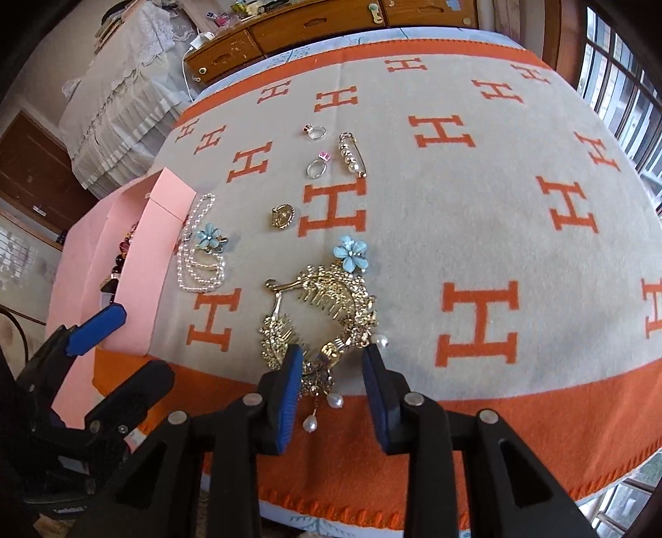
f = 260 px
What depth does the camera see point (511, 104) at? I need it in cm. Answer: Maybe 15 cm.
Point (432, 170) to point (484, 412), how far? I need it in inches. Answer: Around 6 in, point to point.
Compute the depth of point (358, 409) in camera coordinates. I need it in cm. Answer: Roughly 12 cm.
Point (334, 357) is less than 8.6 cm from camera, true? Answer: no
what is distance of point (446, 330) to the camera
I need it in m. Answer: Depth: 0.12 m.
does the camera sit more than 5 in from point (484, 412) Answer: no
